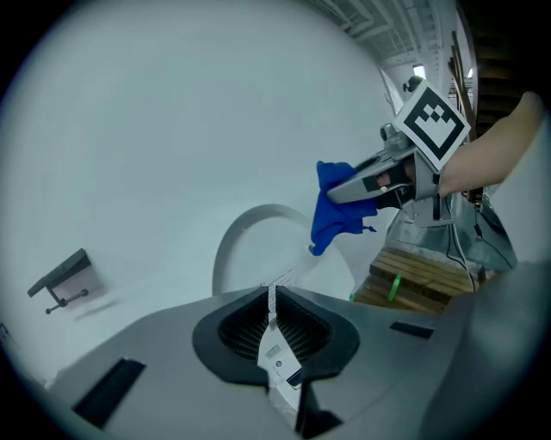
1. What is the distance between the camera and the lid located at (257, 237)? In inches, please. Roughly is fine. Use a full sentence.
Measured from the camera, the lid located at (257, 237) is 13 in away.
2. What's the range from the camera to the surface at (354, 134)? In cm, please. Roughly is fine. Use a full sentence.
The surface at (354, 134) sits 57 cm from the camera.
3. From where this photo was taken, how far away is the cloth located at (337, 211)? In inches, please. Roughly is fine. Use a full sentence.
Relative to the camera, the cloth located at (337, 211) sits at a depth of 7 in.
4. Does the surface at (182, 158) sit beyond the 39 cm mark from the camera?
No
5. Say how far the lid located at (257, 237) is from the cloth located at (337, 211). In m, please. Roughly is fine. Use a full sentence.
The straight-line distance between the lid located at (257, 237) and the cloth located at (337, 211) is 0.20 m.
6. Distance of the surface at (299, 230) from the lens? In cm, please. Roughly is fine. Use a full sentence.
In camera coordinates, the surface at (299, 230) has a depth of 38 cm.
